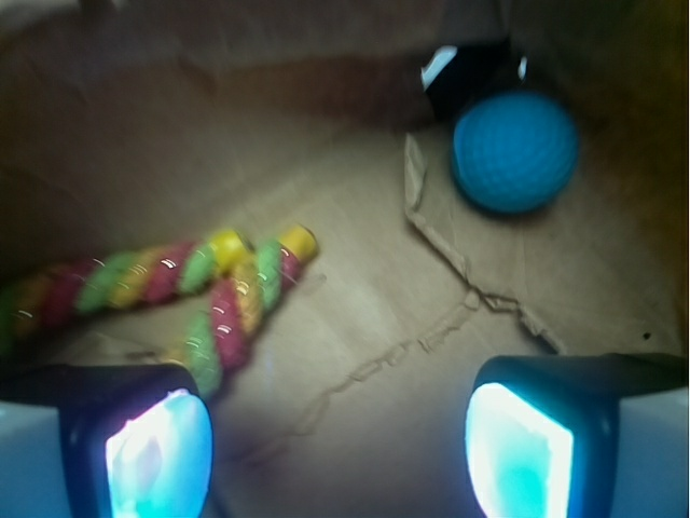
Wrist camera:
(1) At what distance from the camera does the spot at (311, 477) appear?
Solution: About 10.1 cm
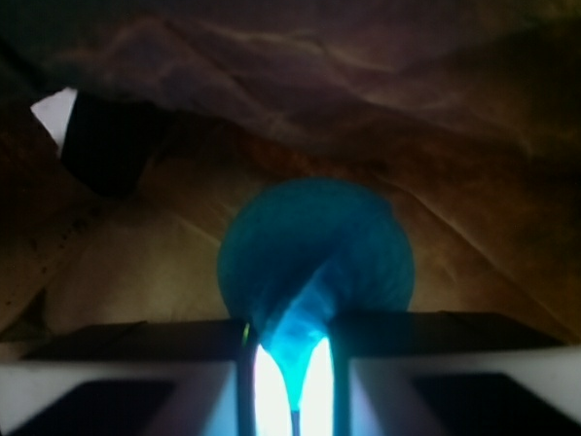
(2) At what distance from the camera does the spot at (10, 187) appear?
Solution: About 6.4 cm
